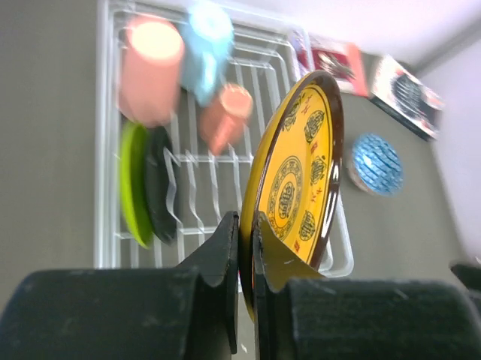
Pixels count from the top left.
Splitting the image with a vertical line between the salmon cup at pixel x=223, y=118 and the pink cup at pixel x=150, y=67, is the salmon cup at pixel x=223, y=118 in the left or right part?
right
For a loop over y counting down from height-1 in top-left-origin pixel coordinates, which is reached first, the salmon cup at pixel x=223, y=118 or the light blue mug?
the salmon cup
